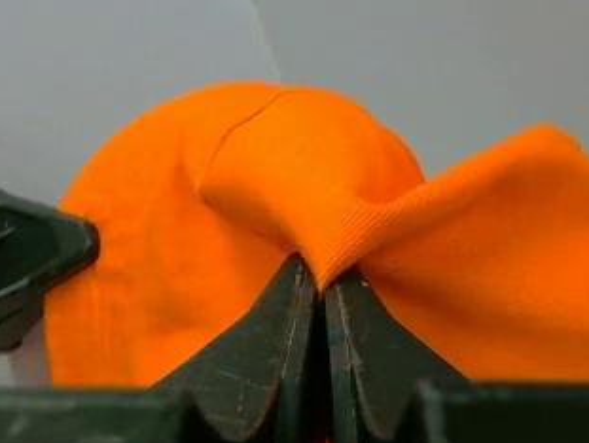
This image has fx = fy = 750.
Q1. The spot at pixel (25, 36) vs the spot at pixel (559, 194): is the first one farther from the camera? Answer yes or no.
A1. yes

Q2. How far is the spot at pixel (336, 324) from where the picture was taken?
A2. 106 mm

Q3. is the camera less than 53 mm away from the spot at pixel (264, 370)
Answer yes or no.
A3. no

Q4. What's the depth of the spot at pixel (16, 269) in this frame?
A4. 269 mm

